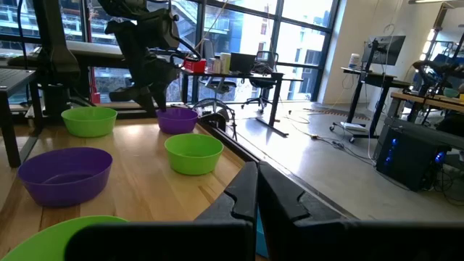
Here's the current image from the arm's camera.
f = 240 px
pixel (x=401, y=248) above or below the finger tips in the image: below
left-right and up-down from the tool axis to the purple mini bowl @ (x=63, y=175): left 11.8 inches / down 5.9 inches
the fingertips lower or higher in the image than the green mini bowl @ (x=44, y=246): higher
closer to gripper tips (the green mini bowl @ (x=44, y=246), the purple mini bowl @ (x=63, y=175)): the green mini bowl
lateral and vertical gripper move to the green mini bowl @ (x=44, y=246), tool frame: left 7.8 inches / down 5.2 inches
